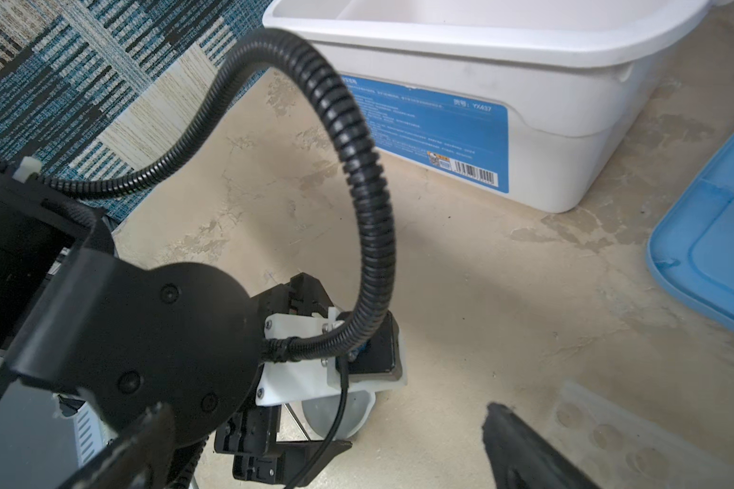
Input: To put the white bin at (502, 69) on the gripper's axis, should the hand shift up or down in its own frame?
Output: up
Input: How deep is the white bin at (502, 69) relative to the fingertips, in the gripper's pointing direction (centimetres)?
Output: 15.1
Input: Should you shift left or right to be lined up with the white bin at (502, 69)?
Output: right
